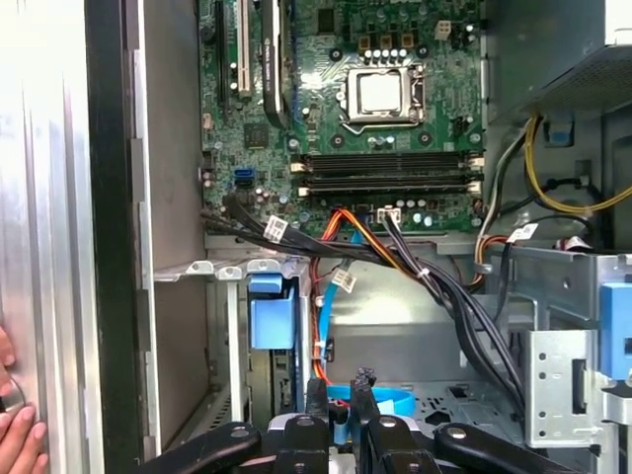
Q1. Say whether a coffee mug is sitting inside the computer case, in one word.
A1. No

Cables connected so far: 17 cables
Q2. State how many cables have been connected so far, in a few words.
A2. 17 cables

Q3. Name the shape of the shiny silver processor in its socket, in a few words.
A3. Roughly square

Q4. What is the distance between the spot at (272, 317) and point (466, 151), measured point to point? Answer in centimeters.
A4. 22.2 cm

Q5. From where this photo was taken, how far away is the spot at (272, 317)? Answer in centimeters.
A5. 20.7 cm

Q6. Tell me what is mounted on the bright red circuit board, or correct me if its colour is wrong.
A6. The circuit board is green.

